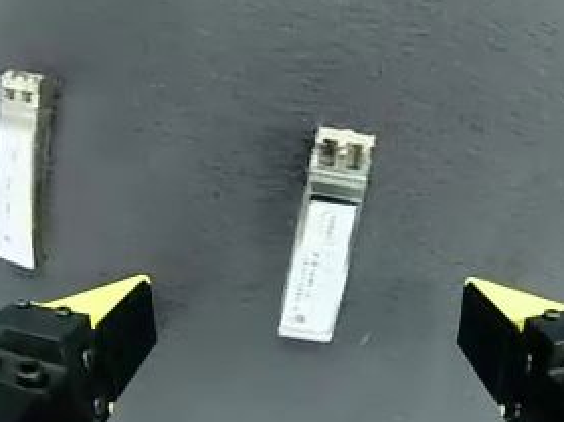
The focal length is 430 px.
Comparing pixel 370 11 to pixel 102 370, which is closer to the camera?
pixel 102 370

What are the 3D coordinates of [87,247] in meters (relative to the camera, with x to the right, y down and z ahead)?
(-0.057, 0.013, 0.116)

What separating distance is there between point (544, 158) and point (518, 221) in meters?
0.021

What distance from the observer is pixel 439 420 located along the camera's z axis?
0.422ft

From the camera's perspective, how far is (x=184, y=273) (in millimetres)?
117

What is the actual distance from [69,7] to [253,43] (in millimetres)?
57

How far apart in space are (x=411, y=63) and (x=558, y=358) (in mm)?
82

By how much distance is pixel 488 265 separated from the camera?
4.62 inches

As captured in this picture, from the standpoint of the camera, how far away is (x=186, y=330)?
0.397 feet

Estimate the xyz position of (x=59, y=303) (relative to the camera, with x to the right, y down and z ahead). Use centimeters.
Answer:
(-5.1, 2.3, 8.8)

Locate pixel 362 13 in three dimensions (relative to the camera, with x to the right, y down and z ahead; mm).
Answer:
(22, -52, 103)

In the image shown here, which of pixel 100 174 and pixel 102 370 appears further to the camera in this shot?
pixel 100 174

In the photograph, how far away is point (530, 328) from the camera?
6.9 cm

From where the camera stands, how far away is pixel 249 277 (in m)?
0.117

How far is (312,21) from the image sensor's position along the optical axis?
0.104m

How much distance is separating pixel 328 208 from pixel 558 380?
68 millimetres

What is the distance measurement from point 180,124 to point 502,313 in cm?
9.1

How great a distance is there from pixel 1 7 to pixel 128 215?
79mm

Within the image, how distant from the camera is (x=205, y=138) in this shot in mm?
110

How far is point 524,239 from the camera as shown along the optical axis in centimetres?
11.6
